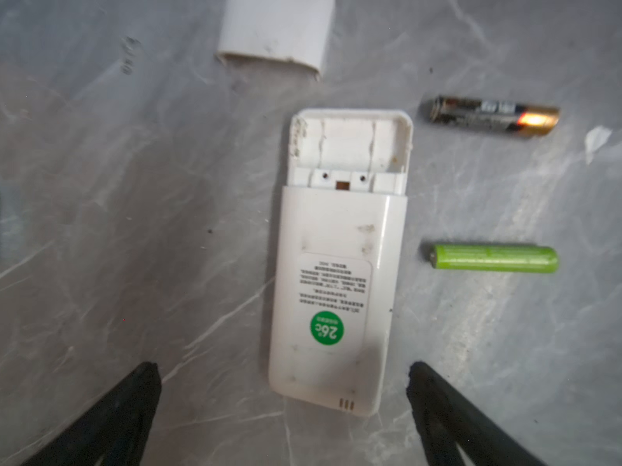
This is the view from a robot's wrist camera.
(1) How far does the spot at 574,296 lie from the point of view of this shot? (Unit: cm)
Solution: 12.2 cm
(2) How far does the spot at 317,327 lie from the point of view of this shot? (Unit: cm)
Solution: 12.0 cm
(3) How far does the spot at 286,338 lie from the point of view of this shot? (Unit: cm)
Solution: 12.2 cm
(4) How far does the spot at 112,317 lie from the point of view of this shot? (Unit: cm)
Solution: 15.7 cm
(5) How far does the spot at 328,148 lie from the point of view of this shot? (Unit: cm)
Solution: 11.9 cm
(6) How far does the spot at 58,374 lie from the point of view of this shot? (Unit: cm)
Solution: 16.9 cm
